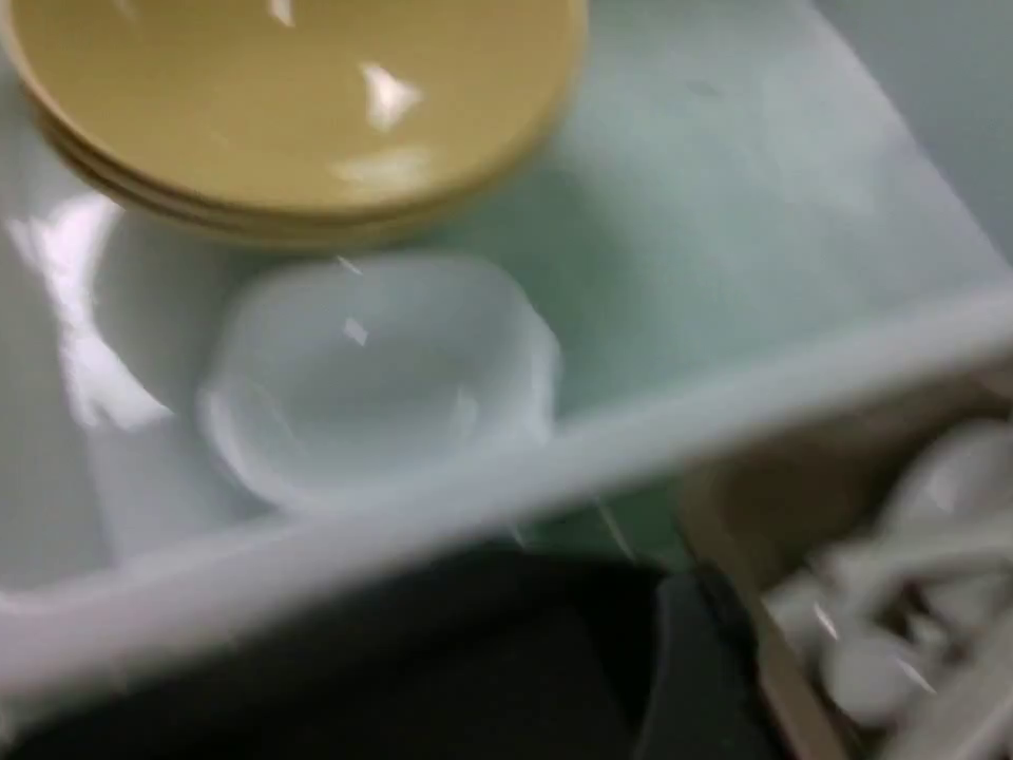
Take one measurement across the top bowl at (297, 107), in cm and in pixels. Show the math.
Actual size ≈ 18.7 cm
Edges: (46, 108), (560, 108)
Apparent size = 560 - 46 = 514 px
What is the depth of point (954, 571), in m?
0.399
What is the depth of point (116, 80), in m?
0.371
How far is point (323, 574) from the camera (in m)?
0.251
